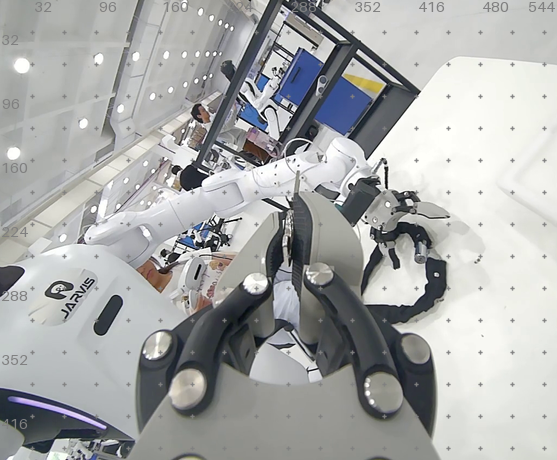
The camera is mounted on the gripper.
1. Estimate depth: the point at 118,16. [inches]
roughly 140.9 inches
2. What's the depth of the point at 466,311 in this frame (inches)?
roughly 13.9 inches
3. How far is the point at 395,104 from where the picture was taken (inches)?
roughly 44.5 inches
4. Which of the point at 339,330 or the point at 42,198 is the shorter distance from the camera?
the point at 339,330
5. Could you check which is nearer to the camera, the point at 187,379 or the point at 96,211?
the point at 187,379
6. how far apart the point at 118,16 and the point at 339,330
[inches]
roughly 209.8 inches
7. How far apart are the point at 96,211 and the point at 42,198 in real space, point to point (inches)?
roughly 36.0 inches
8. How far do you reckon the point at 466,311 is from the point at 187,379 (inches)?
roughly 16.4 inches
